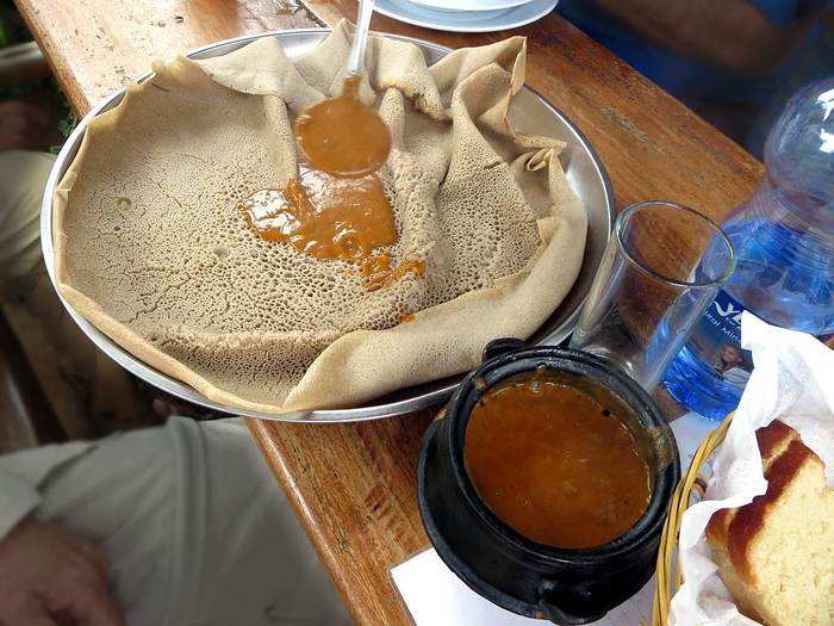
If you measured from the camera, would the black clay pot at (510, 550) or the injera flatbread at (286, 296) be closer? Tell me briefly. The black clay pot, by the look of it.
Measure how far the injera flatbread at (286, 296) and the black clay pot at (510, 550) are from each other. Give it in metres. Tell me briefly. 0.276 m or so.
Looking at this photo, what's the depth of the drinking glass at (652, 286), in metres? Tell me briefly. The depth is 0.664 m.
How far back from the lens is point (757, 410), in metres? Tell me briefly. 0.581 m or so.
